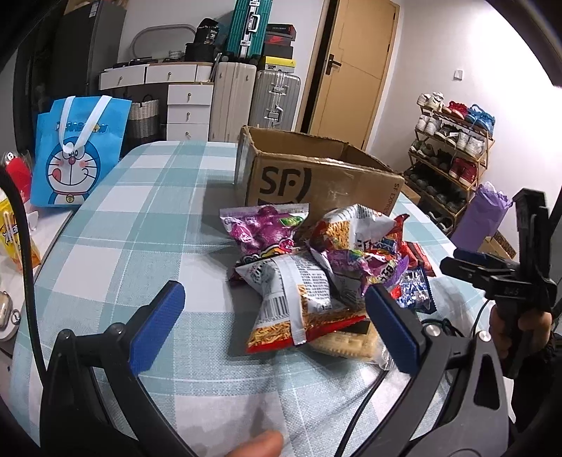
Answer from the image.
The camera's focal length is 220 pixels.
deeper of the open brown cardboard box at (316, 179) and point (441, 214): point (441, 214)
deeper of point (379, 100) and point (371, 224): point (379, 100)
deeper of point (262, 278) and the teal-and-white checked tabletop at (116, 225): the teal-and-white checked tabletop at (116, 225)
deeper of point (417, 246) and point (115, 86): point (115, 86)
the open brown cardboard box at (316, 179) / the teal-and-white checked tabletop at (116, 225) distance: 12 in
